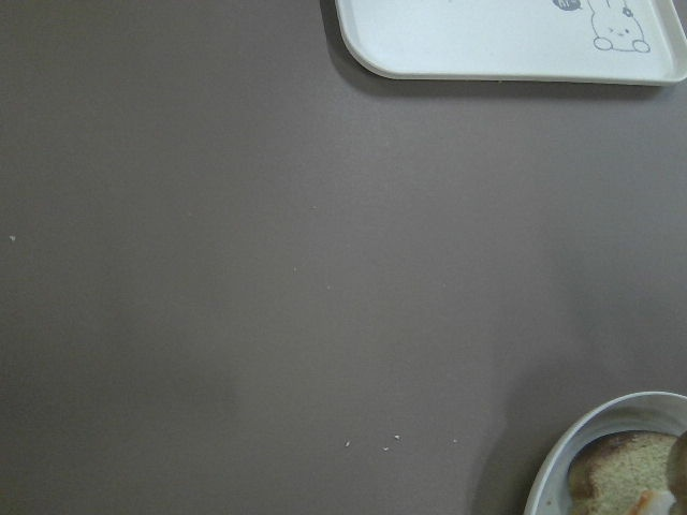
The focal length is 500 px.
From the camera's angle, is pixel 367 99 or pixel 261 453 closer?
pixel 261 453

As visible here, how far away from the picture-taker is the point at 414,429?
27.7 cm

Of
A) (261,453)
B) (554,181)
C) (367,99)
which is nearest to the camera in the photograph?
(261,453)

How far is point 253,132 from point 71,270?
0.410 ft

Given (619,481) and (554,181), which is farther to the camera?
(554,181)

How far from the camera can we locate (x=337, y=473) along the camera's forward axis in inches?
10.21

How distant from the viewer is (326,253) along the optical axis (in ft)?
0.95

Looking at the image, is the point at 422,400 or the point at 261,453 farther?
the point at 422,400

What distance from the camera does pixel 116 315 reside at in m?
0.25

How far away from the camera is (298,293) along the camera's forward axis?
0.28 metres

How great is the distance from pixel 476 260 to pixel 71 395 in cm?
23.6

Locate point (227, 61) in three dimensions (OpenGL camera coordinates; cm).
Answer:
(-7.1, 12.1, -30.4)

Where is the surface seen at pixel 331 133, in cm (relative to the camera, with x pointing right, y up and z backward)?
(-0.8, 7.9, -31.1)

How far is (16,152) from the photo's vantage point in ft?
0.84

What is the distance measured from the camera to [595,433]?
0.29m

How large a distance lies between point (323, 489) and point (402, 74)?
25.5cm

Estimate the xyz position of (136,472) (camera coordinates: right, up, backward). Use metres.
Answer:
(-0.097, -0.100, -0.234)

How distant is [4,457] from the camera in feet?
0.72

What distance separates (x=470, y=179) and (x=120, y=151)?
0.703 feet

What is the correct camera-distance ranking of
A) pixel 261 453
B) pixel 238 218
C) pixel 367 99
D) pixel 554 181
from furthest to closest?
pixel 554 181 > pixel 367 99 > pixel 238 218 > pixel 261 453

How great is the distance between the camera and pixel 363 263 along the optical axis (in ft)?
0.97

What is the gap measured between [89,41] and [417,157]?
204 mm

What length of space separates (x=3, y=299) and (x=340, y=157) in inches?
7.63
